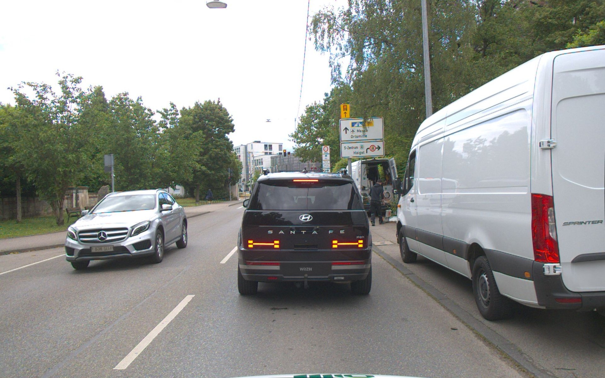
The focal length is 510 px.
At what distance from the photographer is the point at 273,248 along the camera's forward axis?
644 centimetres

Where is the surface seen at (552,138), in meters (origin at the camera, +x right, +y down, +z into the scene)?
(2.12, -0.39, 4.40)

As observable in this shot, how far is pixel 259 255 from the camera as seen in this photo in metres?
6.47

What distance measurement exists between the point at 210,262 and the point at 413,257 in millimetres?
4104

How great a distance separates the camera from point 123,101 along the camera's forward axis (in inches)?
1227

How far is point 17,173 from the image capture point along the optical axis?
2895cm

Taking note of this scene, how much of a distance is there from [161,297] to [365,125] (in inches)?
683

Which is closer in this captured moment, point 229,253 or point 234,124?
point 229,253

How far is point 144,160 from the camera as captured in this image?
32.2 metres

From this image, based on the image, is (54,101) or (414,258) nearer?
(414,258)

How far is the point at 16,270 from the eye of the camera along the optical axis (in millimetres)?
11232

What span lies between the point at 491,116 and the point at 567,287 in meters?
2.03

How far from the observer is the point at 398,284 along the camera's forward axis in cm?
804

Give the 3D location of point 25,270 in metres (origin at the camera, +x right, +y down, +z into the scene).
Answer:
(-6.24, 1.78, 11.26)

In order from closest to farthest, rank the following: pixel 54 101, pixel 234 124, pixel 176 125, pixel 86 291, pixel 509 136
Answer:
pixel 509 136
pixel 86 291
pixel 54 101
pixel 176 125
pixel 234 124

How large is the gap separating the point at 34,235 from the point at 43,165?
3.71 m

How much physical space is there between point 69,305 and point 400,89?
16603 mm

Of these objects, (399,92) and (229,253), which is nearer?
(229,253)

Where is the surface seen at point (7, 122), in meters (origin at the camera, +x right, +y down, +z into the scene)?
(-14.39, -2.92, 24.37)

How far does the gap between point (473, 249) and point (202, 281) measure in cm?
435

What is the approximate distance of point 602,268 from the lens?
14.1 feet

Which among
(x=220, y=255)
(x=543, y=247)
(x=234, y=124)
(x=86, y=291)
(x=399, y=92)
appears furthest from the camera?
(x=234, y=124)

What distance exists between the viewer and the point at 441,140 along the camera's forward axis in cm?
753
